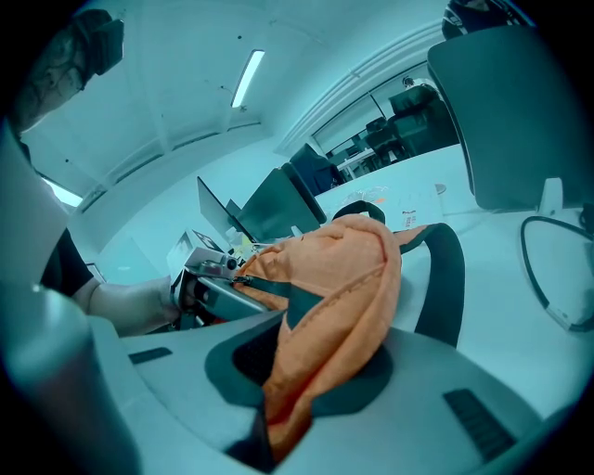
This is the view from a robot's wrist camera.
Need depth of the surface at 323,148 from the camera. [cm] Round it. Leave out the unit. 309
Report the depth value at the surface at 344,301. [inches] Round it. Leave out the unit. 3
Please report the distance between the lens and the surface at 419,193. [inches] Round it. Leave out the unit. 11
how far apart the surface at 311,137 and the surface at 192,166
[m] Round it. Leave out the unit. 2.74
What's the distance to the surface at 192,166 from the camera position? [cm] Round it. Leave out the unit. 219
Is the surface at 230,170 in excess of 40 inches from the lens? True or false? true
